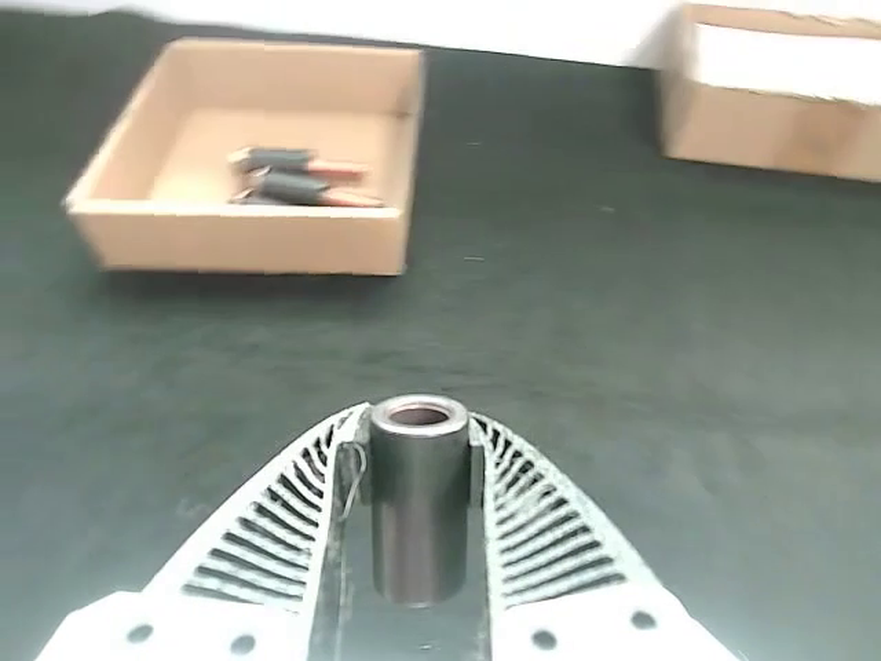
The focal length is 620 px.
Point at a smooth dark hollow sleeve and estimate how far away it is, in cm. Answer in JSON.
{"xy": [416, 517], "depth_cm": 12.1}
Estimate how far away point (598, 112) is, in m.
0.429
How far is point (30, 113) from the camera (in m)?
0.411
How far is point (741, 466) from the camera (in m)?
0.263
